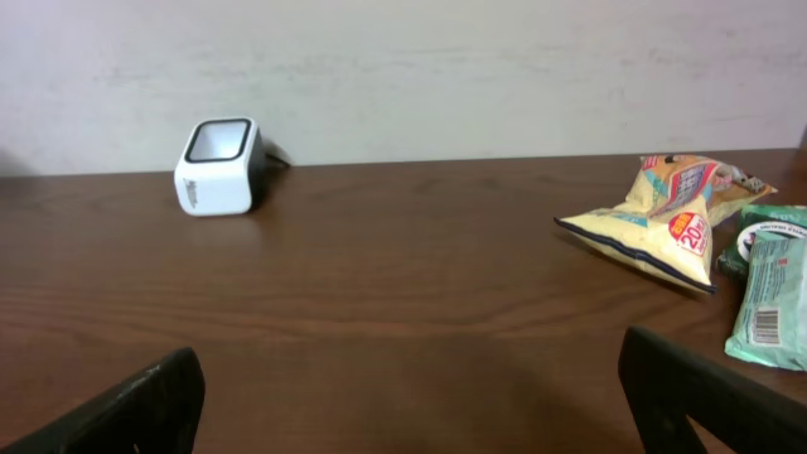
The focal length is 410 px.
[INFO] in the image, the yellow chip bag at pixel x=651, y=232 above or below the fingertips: above
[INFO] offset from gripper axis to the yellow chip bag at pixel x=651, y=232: 20.8 cm to the right, 7.5 cm down
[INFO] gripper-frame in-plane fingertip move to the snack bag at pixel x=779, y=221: 32.7 cm to the right, 7.1 cm down
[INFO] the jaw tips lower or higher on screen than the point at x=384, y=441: higher
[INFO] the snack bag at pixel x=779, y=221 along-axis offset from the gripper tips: 25.1 cm
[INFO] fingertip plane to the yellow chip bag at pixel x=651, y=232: 23.6 cm
